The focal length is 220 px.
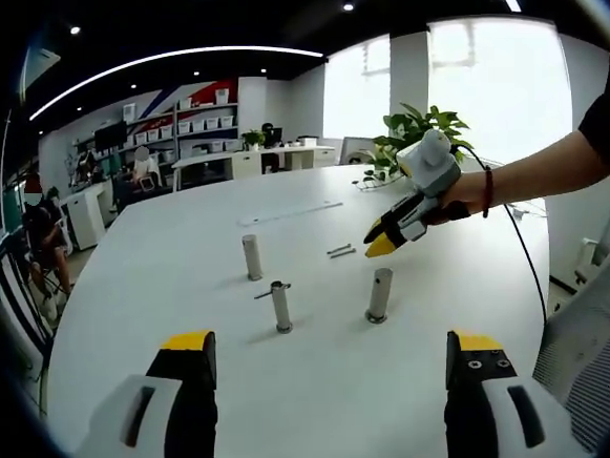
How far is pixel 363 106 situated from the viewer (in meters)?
3.215

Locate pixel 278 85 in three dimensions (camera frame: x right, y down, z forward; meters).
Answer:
(-0.772, -3.747, 4.939)

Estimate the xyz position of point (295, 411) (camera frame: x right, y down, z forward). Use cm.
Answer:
(-1.3, 15.3, 14.2)

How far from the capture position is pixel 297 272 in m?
0.336

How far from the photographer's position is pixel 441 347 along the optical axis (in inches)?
7.23

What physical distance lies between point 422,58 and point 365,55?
129.2 cm

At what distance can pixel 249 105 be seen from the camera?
4769 millimetres

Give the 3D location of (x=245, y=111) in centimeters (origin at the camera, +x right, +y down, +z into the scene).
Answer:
(-151.4, -284.9, 477.2)

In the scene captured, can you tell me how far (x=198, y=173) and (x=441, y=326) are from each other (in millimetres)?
4242

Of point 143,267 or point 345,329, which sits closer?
point 345,329

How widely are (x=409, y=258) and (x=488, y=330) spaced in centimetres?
19.0

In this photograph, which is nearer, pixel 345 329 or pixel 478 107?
pixel 345 329

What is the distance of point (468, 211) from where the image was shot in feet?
0.825

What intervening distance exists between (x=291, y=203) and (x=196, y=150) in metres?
4.843

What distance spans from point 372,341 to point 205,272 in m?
0.273

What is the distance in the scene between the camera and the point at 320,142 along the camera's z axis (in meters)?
4.421

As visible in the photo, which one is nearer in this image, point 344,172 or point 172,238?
point 172,238

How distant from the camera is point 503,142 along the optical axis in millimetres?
1451

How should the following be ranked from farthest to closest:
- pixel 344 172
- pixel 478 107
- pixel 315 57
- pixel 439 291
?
pixel 315 57 → pixel 478 107 → pixel 344 172 → pixel 439 291

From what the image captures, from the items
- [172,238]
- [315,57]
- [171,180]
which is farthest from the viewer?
[171,180]

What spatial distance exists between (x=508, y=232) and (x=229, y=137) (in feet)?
17.696

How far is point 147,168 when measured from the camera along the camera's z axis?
3.317 m

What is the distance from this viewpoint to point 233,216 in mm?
563
